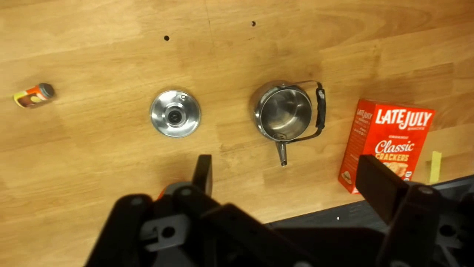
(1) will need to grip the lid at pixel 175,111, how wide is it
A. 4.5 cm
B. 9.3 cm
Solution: B. 9.3 cm
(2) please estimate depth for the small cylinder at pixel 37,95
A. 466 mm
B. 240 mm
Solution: A. 466 mm
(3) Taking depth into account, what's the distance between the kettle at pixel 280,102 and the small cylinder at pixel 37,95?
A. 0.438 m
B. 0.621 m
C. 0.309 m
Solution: A. 0.438 m
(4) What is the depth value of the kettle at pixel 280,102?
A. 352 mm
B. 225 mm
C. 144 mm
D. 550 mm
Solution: D. 550 mm
